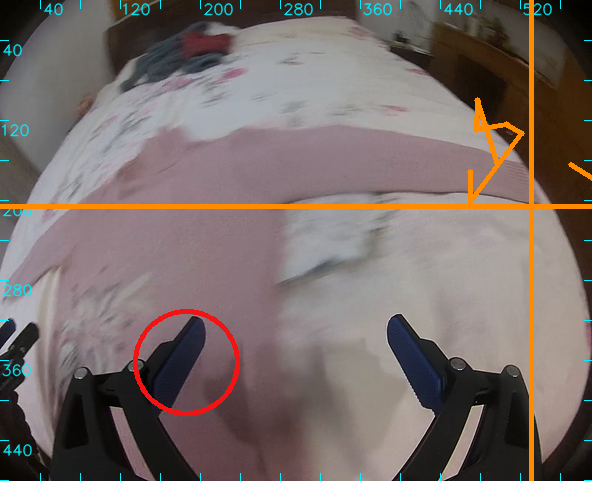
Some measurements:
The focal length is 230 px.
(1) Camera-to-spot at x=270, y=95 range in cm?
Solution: 44.2
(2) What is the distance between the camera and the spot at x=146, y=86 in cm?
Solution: 69.3
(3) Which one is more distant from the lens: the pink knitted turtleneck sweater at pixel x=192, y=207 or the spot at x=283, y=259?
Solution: pink knitted turtleneck sweater at pixel x=192, y=207
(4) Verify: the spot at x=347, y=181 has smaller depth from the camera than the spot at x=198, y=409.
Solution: nope
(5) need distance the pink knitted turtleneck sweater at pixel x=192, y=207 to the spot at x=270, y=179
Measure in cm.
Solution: 11.8
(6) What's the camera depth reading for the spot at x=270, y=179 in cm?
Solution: 29.1
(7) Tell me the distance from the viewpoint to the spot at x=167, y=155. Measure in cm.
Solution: 38.1
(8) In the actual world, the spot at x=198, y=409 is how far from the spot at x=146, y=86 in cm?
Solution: 125.8
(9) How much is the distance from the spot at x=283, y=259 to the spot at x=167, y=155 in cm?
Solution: 35.2
